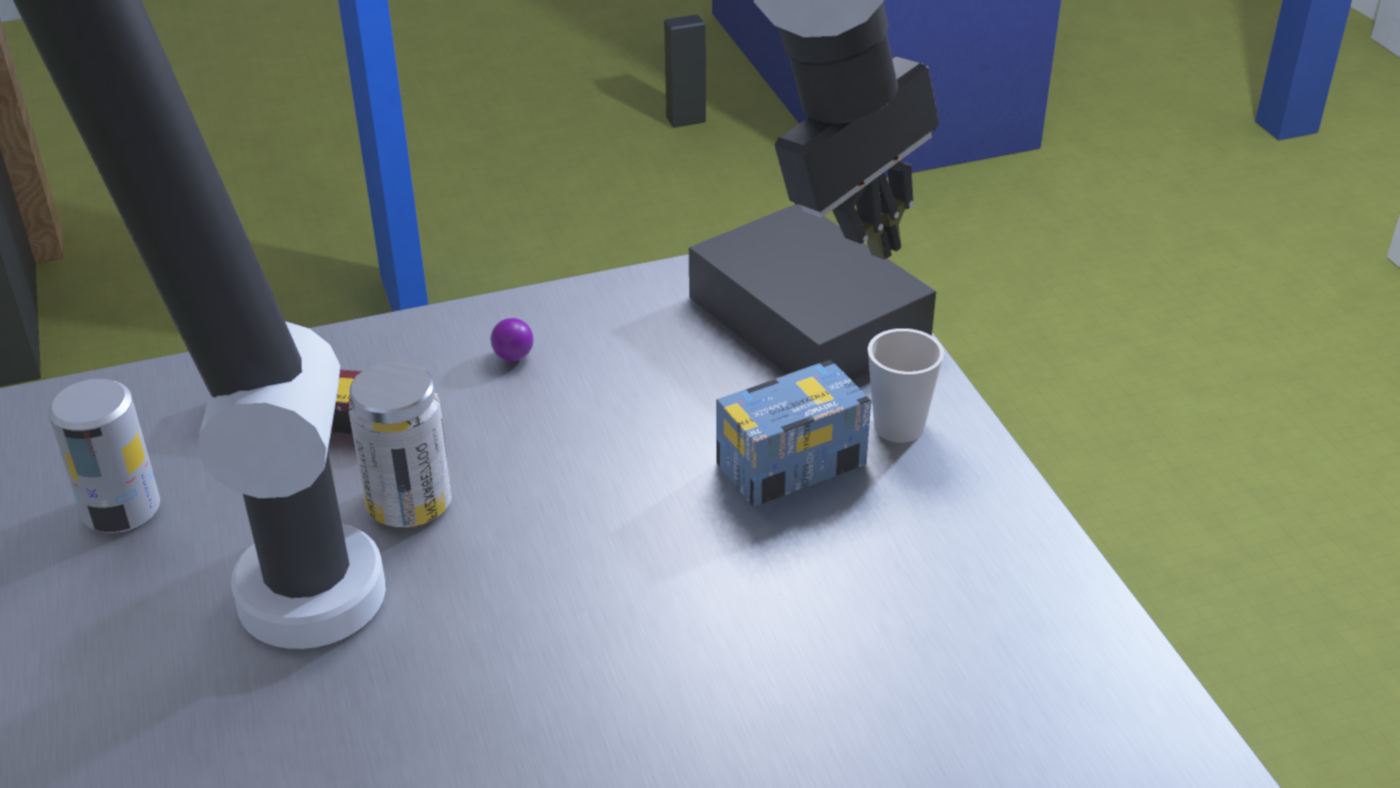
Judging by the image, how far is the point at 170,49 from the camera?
13.092ft

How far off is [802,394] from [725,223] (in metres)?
1.961

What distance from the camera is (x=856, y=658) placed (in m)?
1.293

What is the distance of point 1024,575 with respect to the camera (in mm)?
1363

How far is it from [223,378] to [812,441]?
1.658 ft

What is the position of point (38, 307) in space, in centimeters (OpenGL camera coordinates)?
(-126.1, 16.5, -314.8)

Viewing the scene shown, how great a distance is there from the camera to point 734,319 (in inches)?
63.73

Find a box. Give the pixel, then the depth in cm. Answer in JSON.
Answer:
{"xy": [792, 432], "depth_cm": 140.1}

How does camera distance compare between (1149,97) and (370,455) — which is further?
(1149,97)

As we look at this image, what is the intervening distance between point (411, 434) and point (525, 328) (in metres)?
0.258

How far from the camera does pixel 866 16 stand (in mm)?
1015

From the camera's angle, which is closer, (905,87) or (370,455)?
(905,87)

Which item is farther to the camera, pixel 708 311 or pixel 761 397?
pixel 708 311

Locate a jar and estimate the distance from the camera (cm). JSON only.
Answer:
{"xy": [400, 444], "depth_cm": 135.0}

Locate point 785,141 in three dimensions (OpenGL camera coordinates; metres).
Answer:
(0.056, 0.166, -1.084)

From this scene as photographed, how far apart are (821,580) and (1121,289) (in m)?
1.976

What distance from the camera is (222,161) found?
11.719ft

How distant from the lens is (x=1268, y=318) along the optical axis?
3.093 meters

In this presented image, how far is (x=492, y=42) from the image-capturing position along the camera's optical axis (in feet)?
13.149
